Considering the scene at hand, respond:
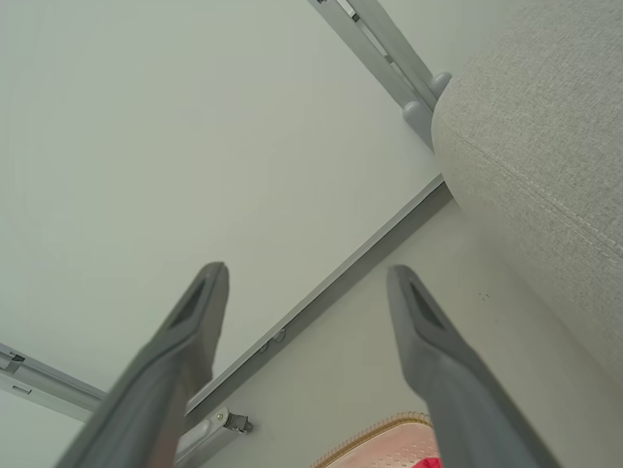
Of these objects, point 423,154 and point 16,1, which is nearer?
point 16,1

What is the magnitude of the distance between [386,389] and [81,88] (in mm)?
735

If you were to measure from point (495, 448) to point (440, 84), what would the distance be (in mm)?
758

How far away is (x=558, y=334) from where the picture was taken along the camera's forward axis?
543mm

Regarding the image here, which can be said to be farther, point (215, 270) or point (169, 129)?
point (169, 129)

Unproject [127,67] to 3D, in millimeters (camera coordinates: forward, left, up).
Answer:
(646, 305, 276)

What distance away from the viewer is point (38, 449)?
0.78 metres

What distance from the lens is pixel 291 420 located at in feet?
2.70

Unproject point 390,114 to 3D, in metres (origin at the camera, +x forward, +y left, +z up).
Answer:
(0.753, -0.148, 0.222)

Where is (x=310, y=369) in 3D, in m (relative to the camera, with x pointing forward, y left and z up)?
(0.879, 0.002, -0.303)

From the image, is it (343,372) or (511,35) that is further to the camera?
(343,372)

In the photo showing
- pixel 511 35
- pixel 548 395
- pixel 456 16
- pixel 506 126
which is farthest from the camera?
pixel 456 16

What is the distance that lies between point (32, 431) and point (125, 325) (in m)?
0.27

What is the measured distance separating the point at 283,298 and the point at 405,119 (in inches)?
18.20

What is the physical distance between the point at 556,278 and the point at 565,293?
11mm

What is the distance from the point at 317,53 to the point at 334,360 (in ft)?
1.96

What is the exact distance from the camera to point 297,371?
90.2 cm

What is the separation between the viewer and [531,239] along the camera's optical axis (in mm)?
302

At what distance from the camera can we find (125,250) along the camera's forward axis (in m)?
0.79

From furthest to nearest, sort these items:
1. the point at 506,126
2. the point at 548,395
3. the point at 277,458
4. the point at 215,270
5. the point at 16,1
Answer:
1. the point at 277,458
2. the point at 16,1
3. the point at 548,395
4. the point at 506,126
5. the point at 215,270

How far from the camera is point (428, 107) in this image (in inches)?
29.60

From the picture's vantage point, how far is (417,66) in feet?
2.36

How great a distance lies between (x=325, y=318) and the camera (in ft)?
3.11
